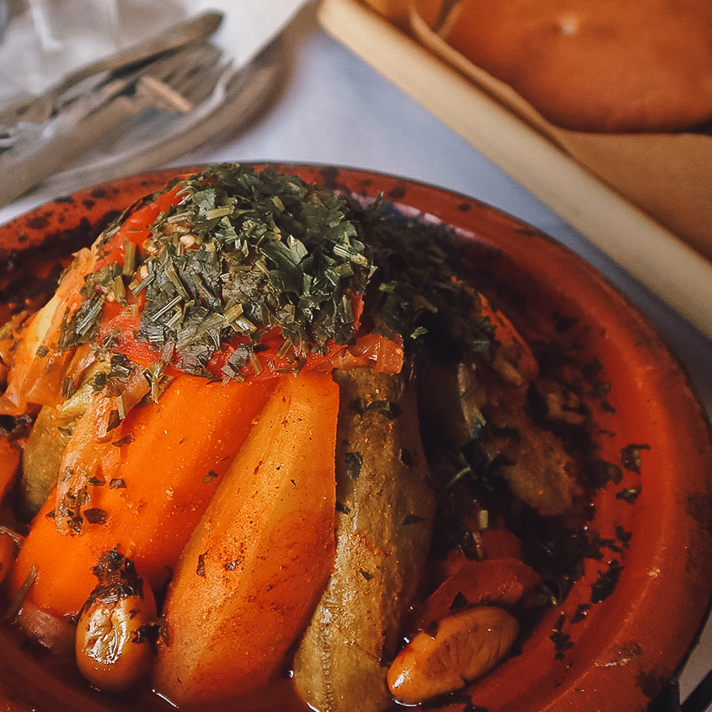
the sliced carrot @ <255, 554> physical width: 0.039 meters.
the round flatbread @ <612, 42> depth from viewpoint: 0.645 meters.
